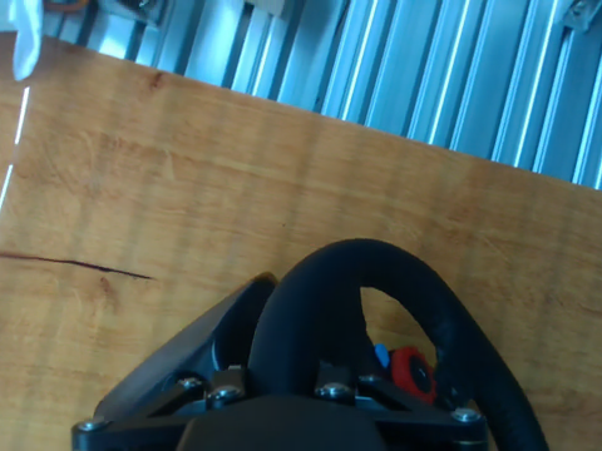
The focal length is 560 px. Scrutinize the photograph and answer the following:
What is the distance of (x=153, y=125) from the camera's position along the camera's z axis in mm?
455

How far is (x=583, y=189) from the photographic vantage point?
512 millimetres

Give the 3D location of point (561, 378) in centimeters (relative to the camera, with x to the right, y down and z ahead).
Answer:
(22.7, 13.4, 50.3)

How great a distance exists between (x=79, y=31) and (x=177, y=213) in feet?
0.541

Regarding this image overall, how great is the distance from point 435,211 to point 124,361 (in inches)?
11.24

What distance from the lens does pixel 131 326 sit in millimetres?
449

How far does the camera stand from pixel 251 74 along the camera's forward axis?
18.56 inches

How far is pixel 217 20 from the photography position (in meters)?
0.468

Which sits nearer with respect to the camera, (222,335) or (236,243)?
(222,335)

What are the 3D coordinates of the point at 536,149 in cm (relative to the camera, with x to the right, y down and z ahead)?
(20.9, -6.7, 50.9)

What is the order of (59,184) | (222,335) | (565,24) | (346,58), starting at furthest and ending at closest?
(565,24) > (346,58) > (59,184) > (222,335)

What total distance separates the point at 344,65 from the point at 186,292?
9.15 inches

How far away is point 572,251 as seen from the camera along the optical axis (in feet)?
1.667

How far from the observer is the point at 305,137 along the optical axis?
18.64 inches

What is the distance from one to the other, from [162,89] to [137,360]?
0.218 meters

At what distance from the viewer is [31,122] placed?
0.439 m

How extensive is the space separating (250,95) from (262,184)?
0.244 ft

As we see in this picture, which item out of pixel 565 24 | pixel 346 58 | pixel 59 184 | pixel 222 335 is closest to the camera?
pixel 222 335

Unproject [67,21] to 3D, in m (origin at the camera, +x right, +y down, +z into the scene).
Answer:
(-0.187, -0.163, 0.449)

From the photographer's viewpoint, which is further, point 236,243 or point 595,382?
point 595,382

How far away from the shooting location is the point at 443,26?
19.64 inches

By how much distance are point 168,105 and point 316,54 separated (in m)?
0.132

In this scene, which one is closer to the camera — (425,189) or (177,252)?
(177,252)
